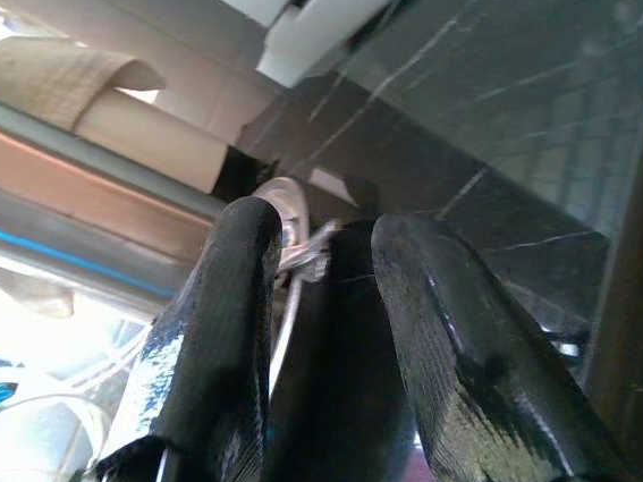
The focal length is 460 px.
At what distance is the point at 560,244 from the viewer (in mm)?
104

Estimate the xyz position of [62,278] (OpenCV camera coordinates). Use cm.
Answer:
(-18.1, 2.6, 31.1)

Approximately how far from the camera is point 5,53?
34.7cm

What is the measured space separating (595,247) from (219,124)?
48.3 cm

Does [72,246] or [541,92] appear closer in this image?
[541,92]

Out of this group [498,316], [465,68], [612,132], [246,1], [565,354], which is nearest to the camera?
[498,316]

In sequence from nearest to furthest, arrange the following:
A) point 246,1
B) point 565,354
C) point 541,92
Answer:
point 565,354 < point 541,92 < point 246,1

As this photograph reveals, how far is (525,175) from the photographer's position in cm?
12.5

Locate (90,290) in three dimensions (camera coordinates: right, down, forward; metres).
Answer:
(-0.167, 0.036, 0.321)

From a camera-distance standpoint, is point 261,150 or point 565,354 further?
point 261,150

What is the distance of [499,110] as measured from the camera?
0.482 feet

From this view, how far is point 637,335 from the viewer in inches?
3.37

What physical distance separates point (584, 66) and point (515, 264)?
5.8 cm

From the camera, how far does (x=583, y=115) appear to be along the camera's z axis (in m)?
0.116

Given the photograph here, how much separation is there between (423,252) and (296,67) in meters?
0.414

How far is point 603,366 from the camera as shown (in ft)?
0.273

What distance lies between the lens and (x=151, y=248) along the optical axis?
1.035ft

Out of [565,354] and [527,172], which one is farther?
[527,172]

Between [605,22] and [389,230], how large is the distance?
0.089 m

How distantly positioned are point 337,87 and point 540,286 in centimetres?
23.4

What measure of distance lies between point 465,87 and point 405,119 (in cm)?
3.8

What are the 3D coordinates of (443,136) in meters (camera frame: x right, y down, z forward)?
(0.046, -0.039, 0.170)

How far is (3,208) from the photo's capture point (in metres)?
0.283
